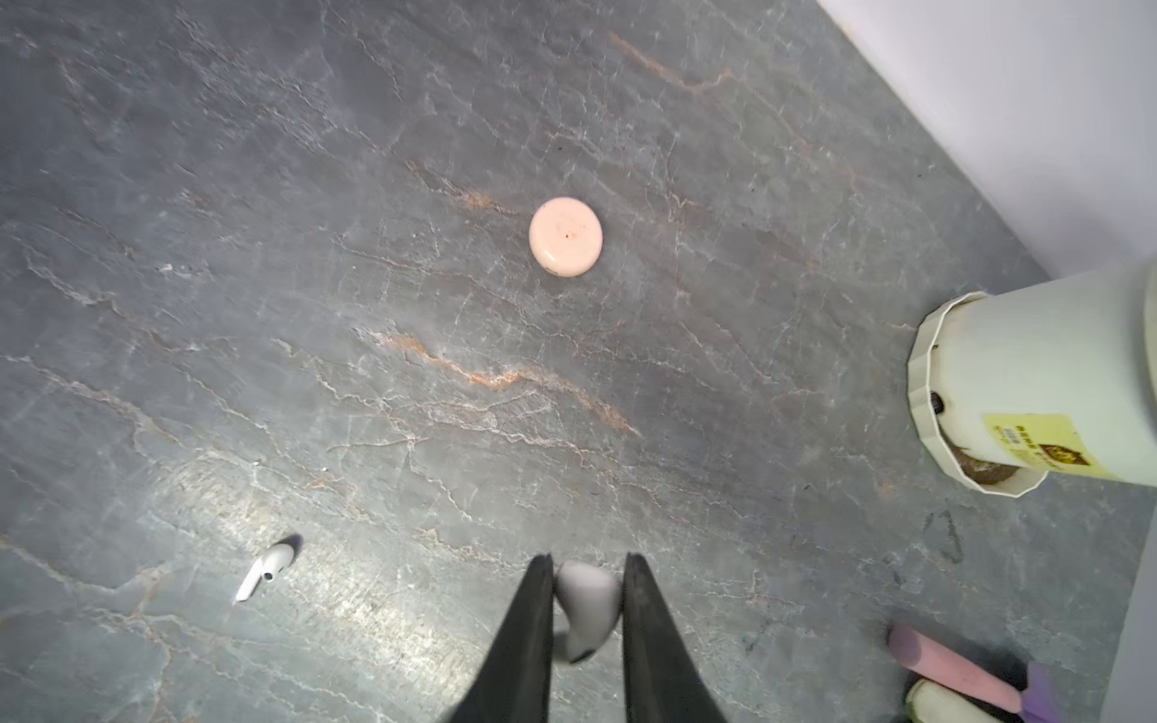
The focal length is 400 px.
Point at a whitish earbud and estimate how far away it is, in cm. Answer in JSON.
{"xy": [586, 595], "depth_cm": 9.6}
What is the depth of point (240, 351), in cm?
22.6
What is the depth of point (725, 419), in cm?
30.2
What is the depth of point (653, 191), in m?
0.309
